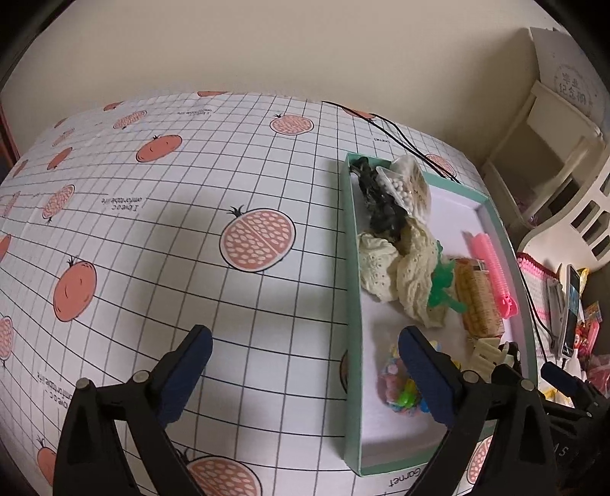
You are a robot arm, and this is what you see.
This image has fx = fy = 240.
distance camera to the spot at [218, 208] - 0.21 metres.
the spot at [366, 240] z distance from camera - 0.18 metres.
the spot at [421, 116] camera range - 0.39 metres.
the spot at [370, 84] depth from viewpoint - 0.36 metres.
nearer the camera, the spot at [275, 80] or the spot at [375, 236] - The spot at [375, 236].
